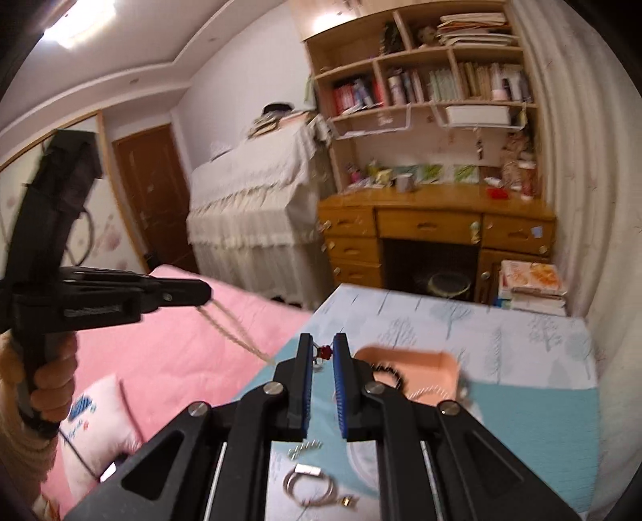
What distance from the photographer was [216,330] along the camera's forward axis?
83.0cm

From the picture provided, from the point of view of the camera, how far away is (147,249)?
2587 mm

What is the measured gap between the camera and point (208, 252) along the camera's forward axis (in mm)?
2057

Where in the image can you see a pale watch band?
(309, 485)

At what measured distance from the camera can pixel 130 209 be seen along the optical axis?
2.320 meters

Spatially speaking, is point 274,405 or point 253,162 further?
point 253,162

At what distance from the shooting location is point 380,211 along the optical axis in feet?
3.580

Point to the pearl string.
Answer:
[233, 333]

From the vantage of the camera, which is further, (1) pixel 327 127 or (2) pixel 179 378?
(1) pixel 327 127

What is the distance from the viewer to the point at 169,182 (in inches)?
105.48

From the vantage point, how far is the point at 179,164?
2.724 m

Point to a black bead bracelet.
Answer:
(387, 369)

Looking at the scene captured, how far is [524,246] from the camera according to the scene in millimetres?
747

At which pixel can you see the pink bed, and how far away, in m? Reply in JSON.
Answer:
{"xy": [169, 353], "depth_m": 0.763}

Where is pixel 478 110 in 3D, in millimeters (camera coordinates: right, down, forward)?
(696, -738, 737)

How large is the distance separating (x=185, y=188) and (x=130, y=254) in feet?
4.436

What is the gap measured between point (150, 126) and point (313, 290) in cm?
315.2

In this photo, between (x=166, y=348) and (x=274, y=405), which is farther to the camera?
(x=166, y=348)

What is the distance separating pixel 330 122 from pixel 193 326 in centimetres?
125.1

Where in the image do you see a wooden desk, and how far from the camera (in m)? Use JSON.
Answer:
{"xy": [433, 225], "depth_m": 0.971}

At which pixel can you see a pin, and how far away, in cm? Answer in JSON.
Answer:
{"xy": [305, 447], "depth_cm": 30.4}

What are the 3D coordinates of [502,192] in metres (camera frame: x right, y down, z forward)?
(0.813, -0.377, 0.840)

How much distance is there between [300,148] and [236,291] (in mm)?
874
